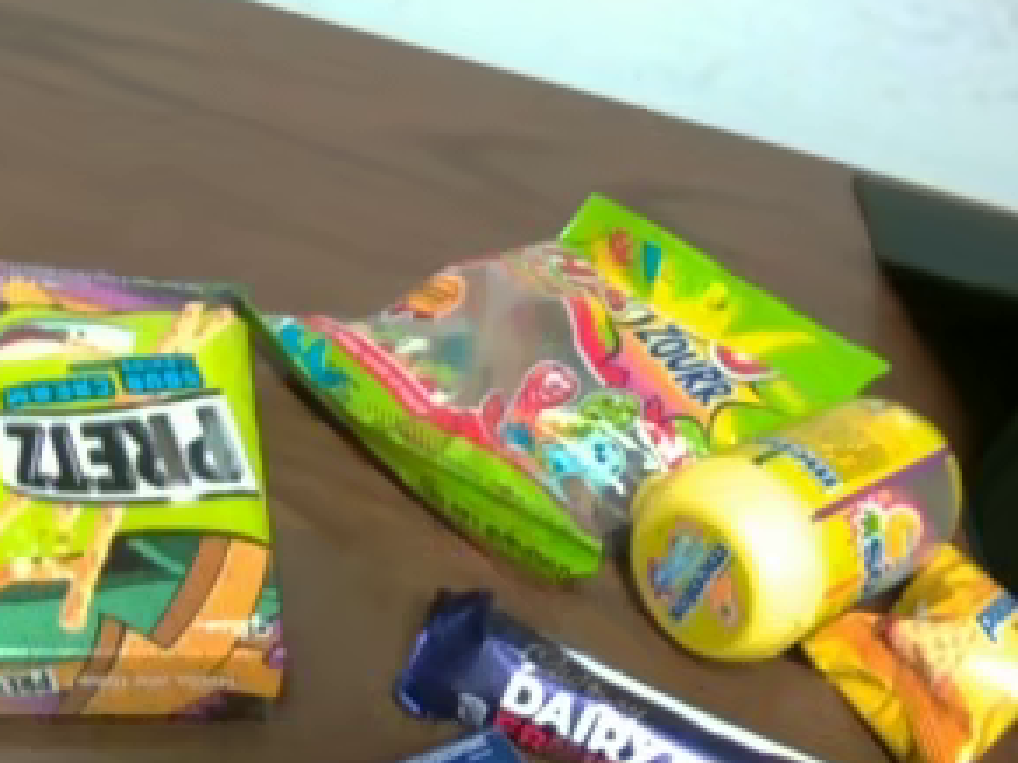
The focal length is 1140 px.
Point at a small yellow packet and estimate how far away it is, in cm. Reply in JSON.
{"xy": [949, 666], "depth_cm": 29.4}
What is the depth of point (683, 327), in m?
0.41
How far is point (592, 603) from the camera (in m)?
0.33
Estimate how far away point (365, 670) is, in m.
0.30
